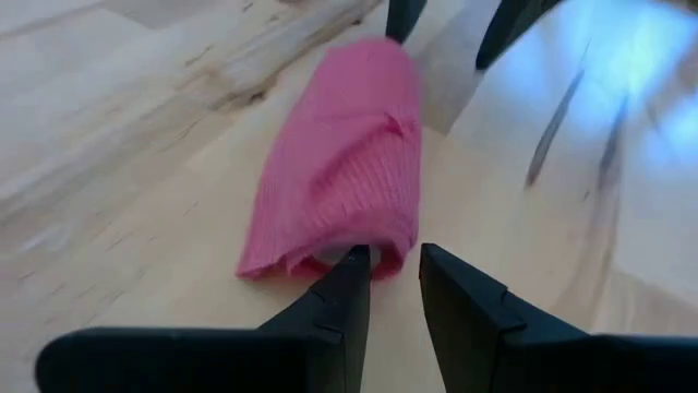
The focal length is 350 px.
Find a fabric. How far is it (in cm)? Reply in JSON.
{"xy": [338, 192], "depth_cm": 10.2}
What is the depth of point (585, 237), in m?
0.154
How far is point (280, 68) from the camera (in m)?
0.201
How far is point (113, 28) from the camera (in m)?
0.203
